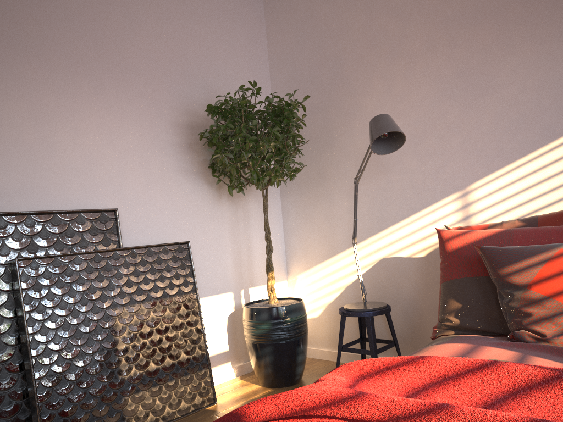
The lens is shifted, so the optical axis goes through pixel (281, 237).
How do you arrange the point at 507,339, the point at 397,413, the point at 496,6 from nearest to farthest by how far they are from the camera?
the point at 397,413
the point at 507,339
the point at 496,6

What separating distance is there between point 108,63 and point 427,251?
90.1 inches

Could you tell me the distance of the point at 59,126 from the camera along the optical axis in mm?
2678

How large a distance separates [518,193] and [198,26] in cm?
239

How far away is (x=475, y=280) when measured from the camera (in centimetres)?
223

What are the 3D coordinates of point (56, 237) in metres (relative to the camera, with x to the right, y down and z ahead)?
(-1.18, 0.00, 2.55)

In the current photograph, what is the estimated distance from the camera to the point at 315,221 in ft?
12.3

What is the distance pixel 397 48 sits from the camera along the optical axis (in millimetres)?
3171

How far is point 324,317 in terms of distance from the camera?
3752mm

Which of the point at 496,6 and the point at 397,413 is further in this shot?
the point at 496,6

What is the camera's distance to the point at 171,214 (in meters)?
3.19

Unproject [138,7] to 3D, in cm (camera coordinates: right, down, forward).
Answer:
(-90, -146, 308)

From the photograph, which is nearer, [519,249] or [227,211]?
[519,249]

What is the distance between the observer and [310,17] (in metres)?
3.63

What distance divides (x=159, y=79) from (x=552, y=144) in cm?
237

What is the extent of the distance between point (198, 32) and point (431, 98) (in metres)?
1.67

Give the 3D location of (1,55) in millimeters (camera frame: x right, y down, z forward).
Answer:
(-1426, -927, 2478)

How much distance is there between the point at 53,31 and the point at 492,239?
256cm

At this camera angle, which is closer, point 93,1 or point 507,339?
point 507,339

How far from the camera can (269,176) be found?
10.8 feet

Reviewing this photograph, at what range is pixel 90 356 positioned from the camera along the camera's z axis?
251cm

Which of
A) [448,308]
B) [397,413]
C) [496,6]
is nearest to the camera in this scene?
[397,413]

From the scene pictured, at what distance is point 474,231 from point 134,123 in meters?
2.08
